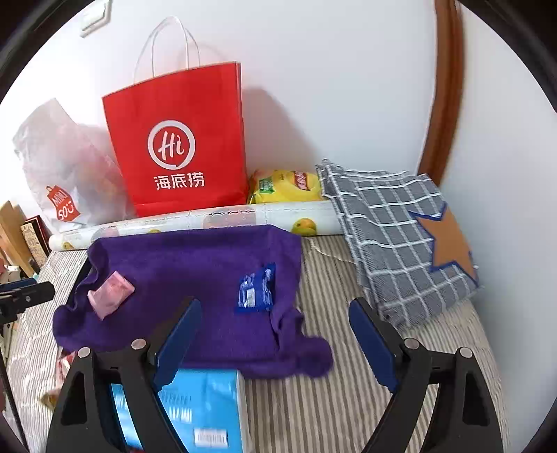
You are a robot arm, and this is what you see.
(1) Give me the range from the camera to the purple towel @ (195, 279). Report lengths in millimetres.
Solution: 285 millimetres
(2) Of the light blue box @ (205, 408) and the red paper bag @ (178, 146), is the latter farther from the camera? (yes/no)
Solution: yes
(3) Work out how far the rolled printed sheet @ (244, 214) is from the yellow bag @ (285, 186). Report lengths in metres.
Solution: 0.111 metres
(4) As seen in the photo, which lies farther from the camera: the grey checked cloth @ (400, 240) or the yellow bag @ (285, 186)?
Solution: the yellow bag
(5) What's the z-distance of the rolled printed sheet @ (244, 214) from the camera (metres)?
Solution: 0.327 metres
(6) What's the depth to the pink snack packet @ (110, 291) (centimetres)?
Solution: 23.3 centimetres
